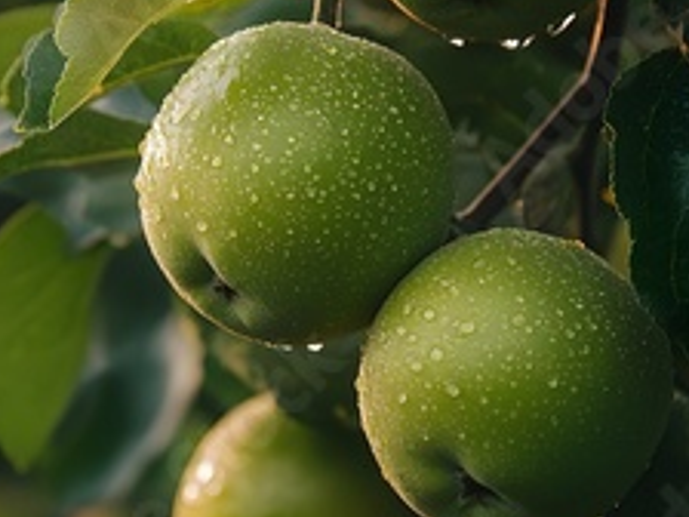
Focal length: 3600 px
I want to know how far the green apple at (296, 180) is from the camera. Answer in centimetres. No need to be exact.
77

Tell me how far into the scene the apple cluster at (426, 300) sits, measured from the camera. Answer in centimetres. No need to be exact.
78

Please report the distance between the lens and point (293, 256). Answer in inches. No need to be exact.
30

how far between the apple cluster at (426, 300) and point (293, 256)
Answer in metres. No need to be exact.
0.03

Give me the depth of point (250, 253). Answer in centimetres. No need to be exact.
77

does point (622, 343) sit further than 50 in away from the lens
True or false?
false

